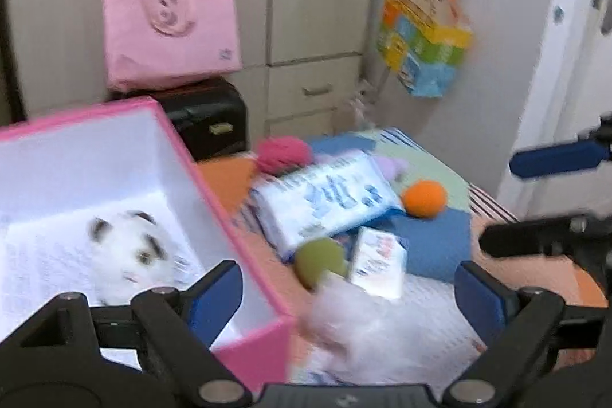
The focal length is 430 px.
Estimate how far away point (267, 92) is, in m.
1.263
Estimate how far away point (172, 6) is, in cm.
87.9
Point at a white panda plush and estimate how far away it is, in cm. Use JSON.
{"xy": [126, 249], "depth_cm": 26.7}
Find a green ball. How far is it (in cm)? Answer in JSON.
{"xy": [320, 260], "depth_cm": 34.2}
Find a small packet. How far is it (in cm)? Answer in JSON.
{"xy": [380, 260], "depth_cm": 36.3}
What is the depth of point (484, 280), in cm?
12.1
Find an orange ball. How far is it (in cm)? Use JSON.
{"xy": [426, 197], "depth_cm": 43.2}
